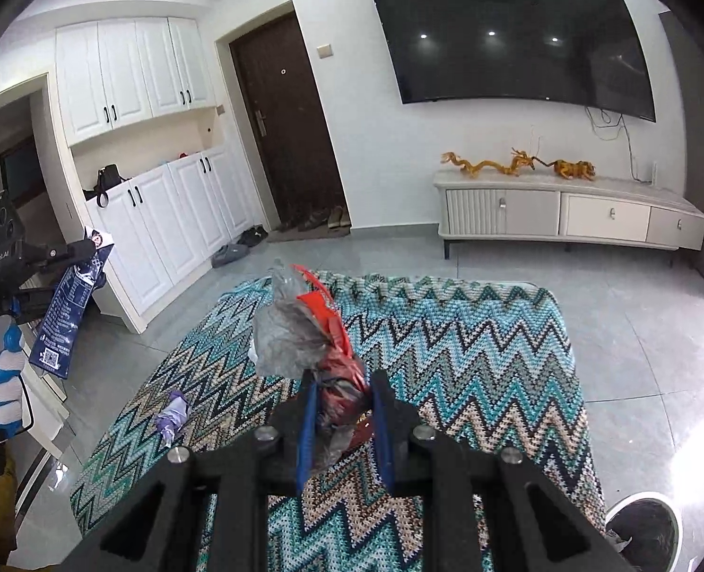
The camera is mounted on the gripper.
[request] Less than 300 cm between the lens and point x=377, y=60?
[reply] Yes.
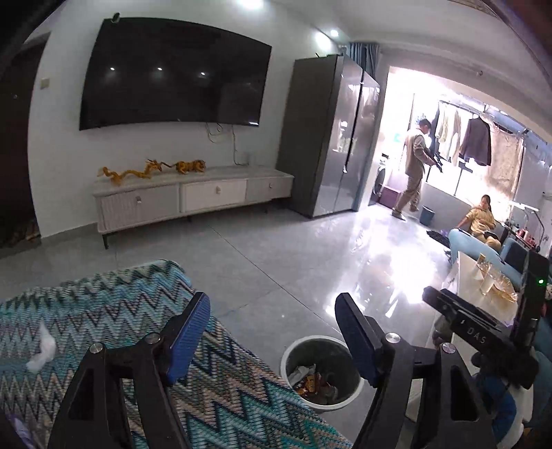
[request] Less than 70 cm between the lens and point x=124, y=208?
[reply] No.
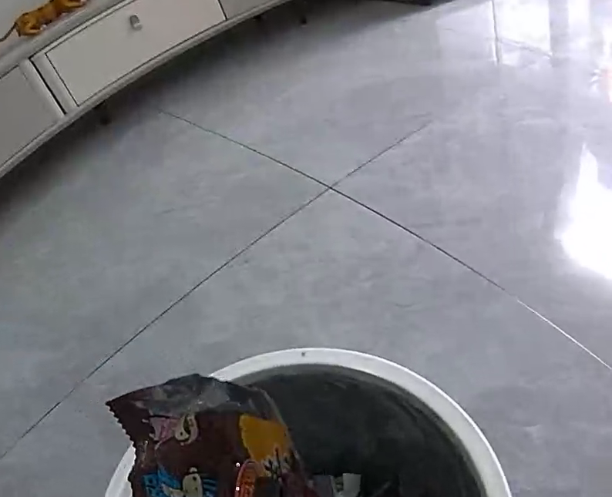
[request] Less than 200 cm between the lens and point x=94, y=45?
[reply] Yes.
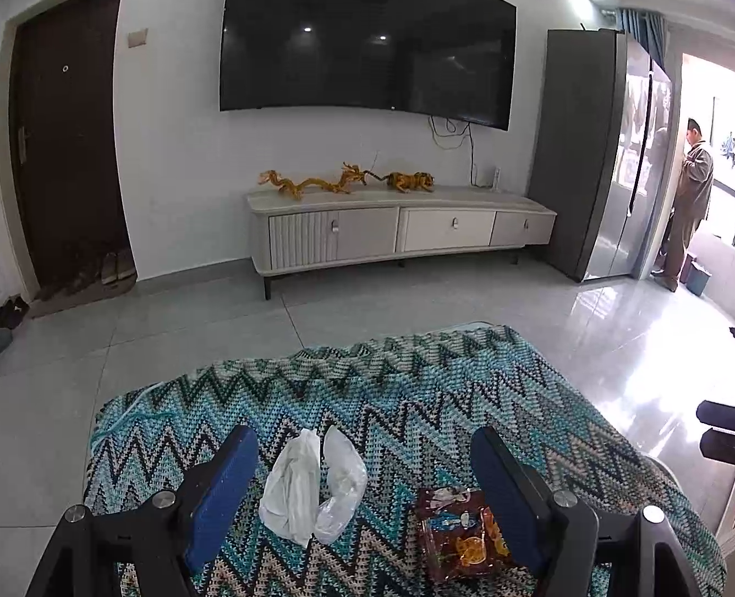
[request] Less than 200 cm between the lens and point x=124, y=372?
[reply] Yes.
